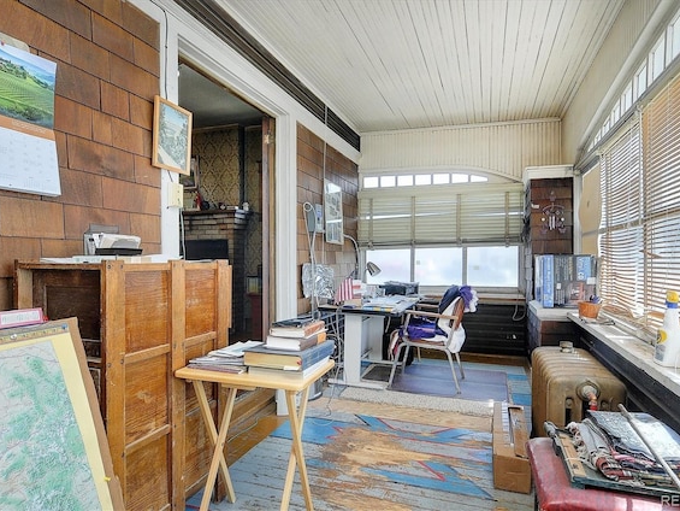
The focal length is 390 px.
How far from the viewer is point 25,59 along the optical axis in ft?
4.95

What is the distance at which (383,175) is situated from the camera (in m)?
5.51

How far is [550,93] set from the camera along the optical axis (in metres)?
3.94

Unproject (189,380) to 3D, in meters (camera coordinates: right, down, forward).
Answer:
(-0.68, 0.56, 1.77)

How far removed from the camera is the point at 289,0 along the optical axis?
8.31 feet

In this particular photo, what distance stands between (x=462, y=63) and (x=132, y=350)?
329 cm

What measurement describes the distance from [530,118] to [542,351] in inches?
130

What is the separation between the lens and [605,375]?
1965mm

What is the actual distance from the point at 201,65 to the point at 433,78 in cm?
216

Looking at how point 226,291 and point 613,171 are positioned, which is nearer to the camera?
point 226,291

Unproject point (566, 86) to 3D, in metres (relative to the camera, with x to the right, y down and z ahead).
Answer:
(2.23, -1.67, 3.75)

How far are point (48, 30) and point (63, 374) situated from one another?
53.4 inches

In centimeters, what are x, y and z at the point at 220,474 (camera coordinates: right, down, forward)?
(-61, 113, 202)

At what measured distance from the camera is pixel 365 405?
3.34 m

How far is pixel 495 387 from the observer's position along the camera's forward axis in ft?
12.2

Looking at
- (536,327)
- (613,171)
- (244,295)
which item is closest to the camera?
(613,171)

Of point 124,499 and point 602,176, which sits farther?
point 602,176

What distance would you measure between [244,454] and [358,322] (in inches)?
62.9

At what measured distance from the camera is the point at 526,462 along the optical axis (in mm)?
2055

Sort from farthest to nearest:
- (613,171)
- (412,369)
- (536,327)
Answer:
1. (412,369)
2. (536,327)
3. (613,171)

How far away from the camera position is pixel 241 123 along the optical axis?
5050 millimetres

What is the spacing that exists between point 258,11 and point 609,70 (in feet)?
8.12
